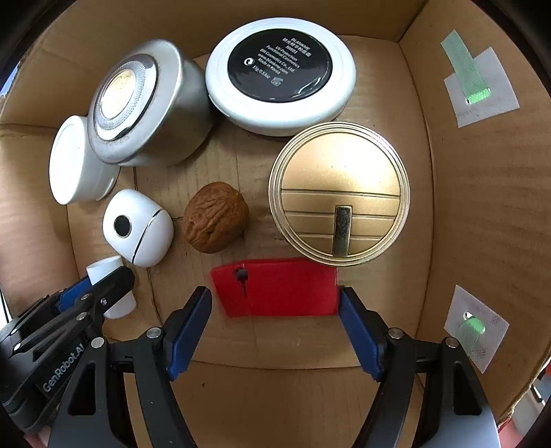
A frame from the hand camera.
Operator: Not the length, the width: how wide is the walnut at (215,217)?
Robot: 3.9cm
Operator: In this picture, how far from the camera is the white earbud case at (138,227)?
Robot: 11.2cm
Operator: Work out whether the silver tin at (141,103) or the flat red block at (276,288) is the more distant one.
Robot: The flat red block
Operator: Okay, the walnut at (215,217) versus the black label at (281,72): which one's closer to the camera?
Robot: The black label
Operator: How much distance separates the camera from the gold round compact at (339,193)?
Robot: 8.4cm
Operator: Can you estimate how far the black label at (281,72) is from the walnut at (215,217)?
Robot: 7.8cm
